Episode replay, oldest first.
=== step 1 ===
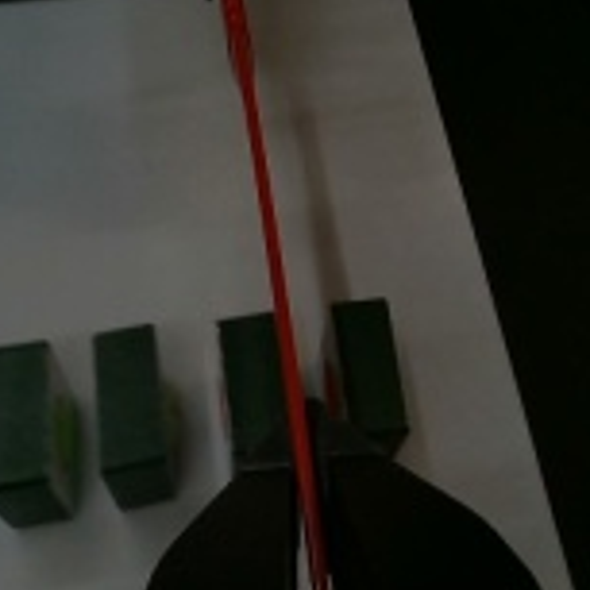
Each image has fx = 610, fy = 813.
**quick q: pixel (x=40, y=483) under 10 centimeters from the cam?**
No

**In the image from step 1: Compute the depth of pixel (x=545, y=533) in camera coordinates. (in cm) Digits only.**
21.6

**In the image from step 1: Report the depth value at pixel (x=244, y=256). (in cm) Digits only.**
24.8

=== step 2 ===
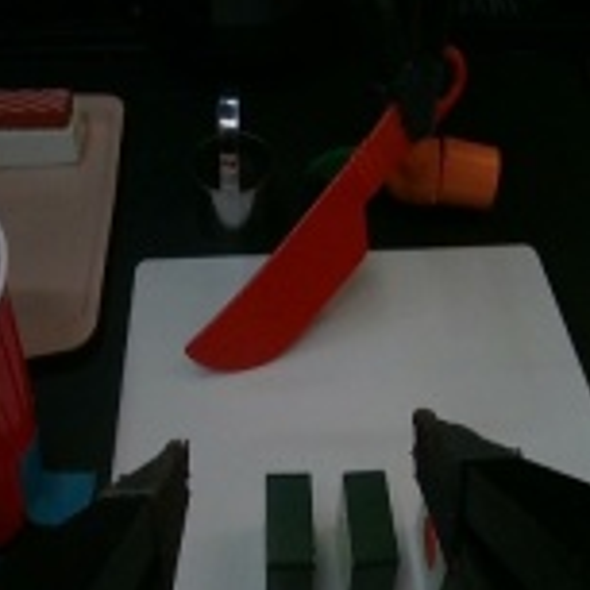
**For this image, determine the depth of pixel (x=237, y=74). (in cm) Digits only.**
54.7

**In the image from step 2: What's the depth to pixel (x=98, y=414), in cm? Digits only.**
34.1

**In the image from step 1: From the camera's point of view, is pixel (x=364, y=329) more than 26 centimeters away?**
No

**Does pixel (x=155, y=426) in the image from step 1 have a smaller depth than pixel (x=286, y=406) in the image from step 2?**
Yes

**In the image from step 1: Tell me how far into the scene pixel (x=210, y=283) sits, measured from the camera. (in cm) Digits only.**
24.3

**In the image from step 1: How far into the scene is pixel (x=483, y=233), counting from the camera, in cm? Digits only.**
26.2

